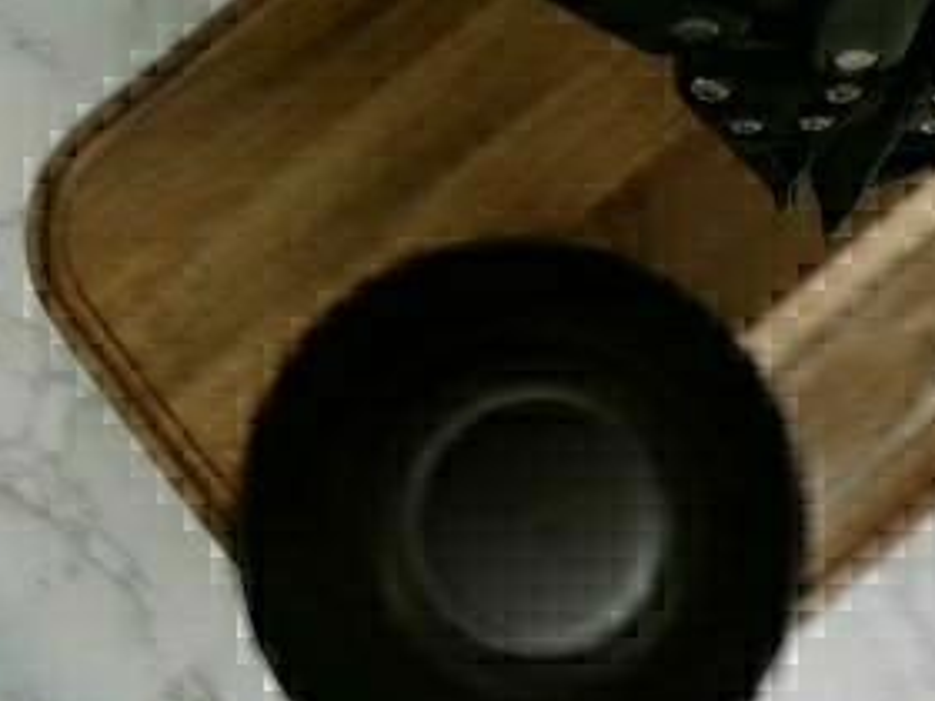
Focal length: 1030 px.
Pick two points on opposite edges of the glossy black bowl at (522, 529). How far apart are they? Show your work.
Actual span ~ 16.6 cm
Opposite edges: (238, 519), (799, 519)
Span in pixels = 799 - 238 = 561 px
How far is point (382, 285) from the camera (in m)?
0.316
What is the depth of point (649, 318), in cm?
33.2
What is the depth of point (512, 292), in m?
0.337
